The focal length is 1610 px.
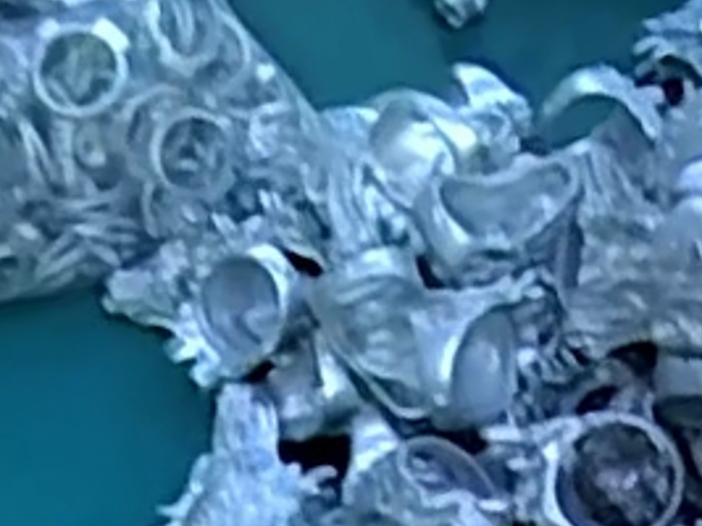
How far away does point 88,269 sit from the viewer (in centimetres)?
38.3

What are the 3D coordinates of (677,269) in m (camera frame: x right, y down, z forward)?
(0.056, 0.001, 0.276)

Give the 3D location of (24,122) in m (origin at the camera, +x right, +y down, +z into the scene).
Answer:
(-0.071, -0.031, 0.353)

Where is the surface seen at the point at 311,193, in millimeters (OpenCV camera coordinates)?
(-9, -16, 361)

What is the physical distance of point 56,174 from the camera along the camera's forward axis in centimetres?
35.8

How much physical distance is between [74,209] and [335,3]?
130 millimetres

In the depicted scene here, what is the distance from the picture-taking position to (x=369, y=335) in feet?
1.067

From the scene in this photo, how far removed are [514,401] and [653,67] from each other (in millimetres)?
137

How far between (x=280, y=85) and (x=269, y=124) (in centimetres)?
1.0

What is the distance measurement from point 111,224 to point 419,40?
0.115 meters

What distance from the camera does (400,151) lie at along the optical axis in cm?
36.0

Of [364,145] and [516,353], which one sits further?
[364,145]

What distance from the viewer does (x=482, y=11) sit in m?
0.446

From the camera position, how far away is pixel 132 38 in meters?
0.359

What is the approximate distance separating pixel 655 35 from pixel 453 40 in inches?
2.20

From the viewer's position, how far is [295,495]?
0.312 meters

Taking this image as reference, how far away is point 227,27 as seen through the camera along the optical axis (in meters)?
0.375

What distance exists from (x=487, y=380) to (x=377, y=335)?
2.5cm

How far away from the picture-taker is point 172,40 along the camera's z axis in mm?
367
